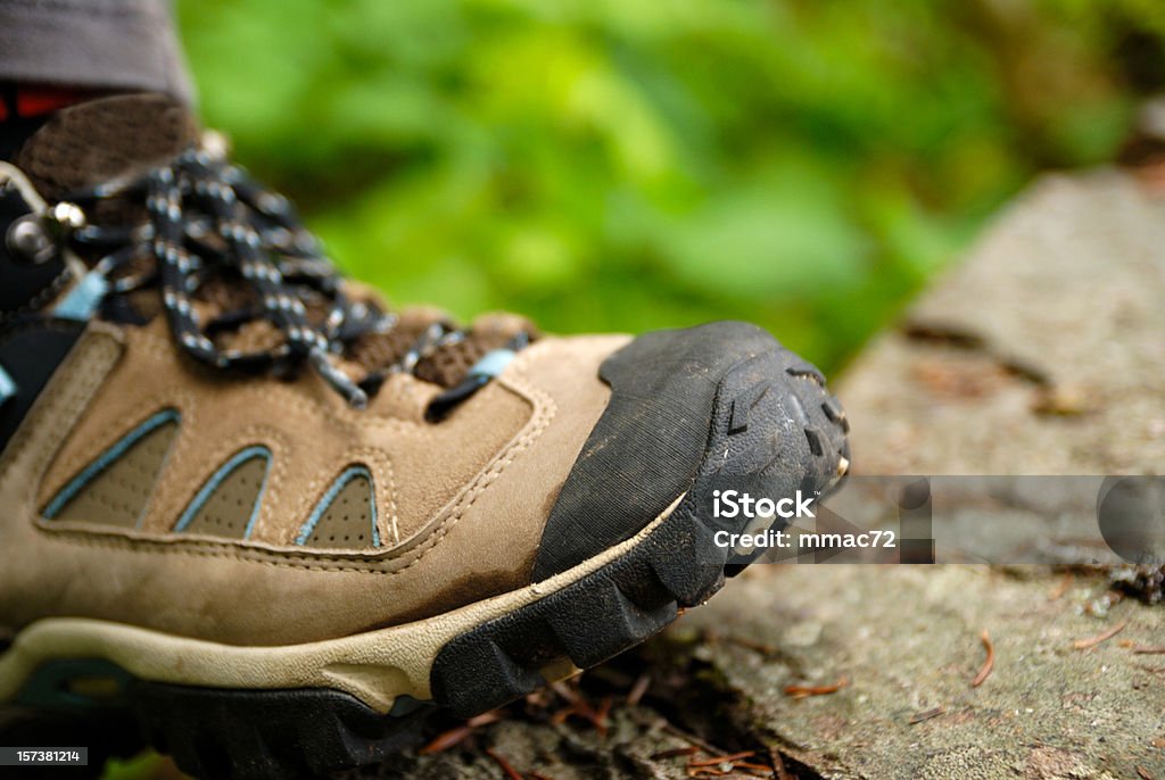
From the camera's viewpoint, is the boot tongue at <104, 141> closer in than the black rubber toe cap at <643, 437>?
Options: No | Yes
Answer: No
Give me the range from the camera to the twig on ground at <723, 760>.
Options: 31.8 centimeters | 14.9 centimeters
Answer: 31.8 centimeters
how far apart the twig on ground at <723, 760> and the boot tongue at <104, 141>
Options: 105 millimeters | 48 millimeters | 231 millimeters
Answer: 231 millimeters
